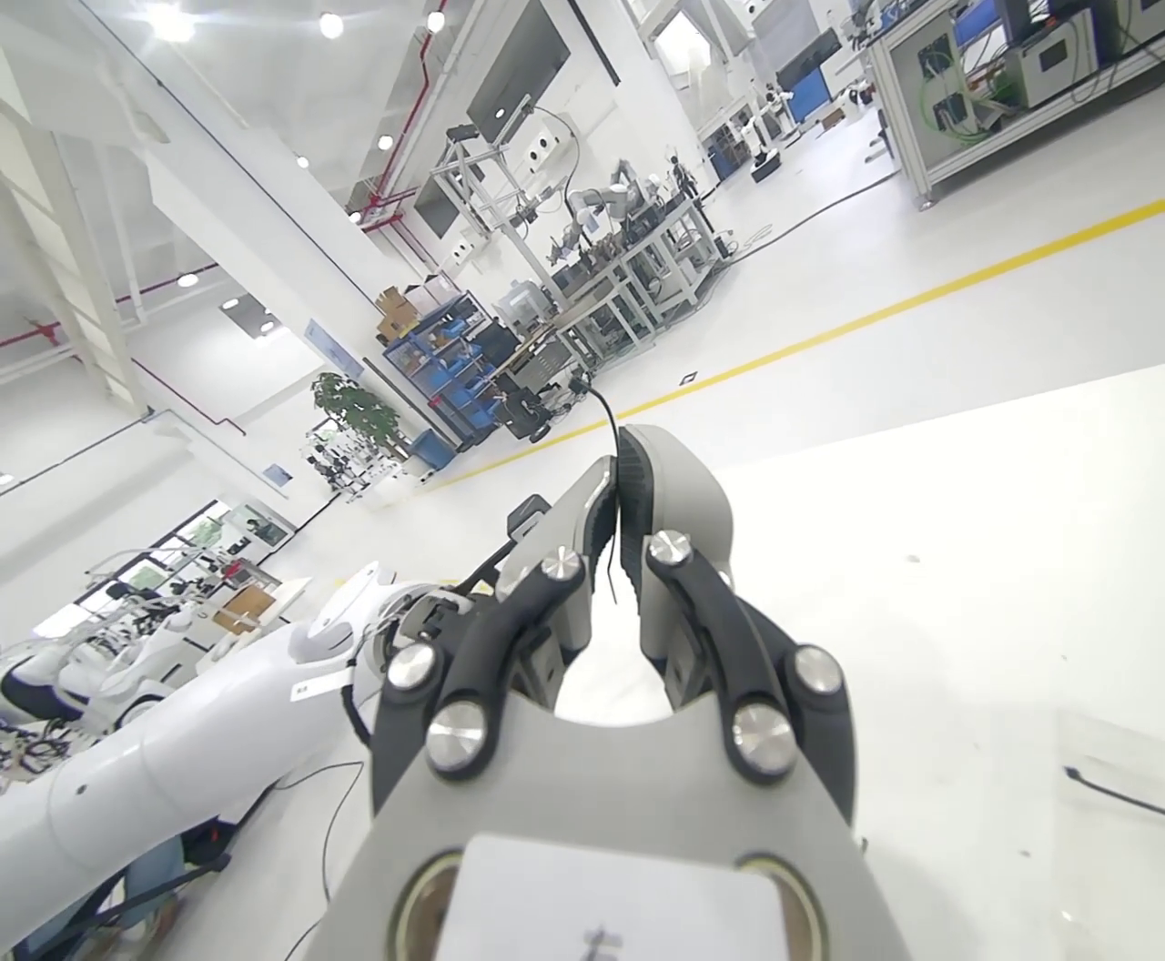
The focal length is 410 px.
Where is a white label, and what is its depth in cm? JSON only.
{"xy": [523, 899], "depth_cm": 4.5}
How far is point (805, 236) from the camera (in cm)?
350.7
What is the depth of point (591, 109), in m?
5.108
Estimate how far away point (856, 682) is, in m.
0.305
